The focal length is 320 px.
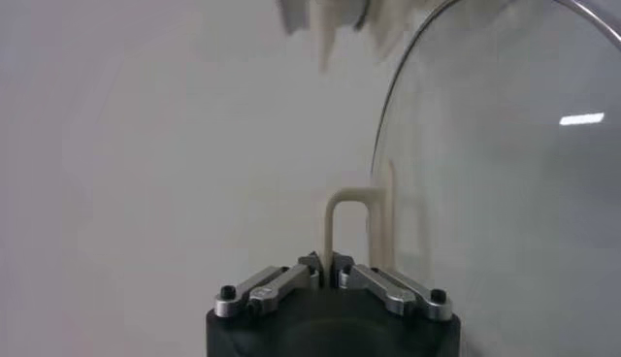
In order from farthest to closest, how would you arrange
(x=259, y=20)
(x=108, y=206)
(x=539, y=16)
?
(x=108, y=206), (x=259, y=20), (x=539, y=16)

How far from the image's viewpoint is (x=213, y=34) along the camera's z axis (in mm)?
593

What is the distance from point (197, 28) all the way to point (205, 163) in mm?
252

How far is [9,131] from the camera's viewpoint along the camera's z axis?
0.633 m

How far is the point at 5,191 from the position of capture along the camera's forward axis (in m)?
0.643

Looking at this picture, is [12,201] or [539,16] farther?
[12,201]

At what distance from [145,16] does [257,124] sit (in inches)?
11.70

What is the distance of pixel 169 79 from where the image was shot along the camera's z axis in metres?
0.607

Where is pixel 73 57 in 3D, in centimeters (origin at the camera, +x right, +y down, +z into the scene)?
(-46.3, -23.7, 61.3)

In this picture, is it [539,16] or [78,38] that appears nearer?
[539,16]

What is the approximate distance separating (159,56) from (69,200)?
34.2 centimetres

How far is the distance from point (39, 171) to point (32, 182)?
1.11 inches

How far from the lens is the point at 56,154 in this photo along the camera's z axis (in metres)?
0.633

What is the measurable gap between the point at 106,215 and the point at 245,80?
1.273ft

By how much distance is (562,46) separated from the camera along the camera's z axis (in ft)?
0.859

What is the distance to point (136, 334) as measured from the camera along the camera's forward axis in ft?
2.057

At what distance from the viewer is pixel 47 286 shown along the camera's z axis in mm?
644

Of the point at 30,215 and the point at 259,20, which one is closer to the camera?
the point at 259,20

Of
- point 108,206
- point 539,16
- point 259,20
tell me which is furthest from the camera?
point 108,206

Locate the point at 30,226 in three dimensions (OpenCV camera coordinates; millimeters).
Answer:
(-574, 95, 644)

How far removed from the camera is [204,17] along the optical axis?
0.590 metres

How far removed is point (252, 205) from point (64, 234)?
398 mm

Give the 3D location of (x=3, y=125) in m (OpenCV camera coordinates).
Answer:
(-0.616, -0.108, 0.632)
